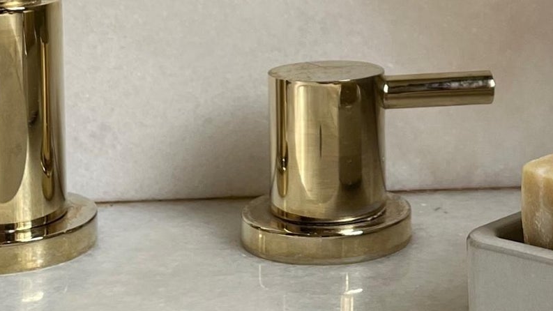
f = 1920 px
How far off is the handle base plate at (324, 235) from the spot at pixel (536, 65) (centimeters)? That's roughly 10.6 centimeters.
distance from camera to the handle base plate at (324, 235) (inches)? Its depth is about 21.6 inches.
